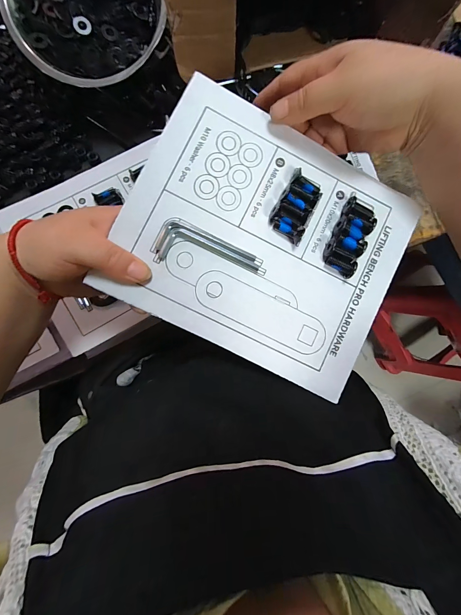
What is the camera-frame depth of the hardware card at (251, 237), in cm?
22.1
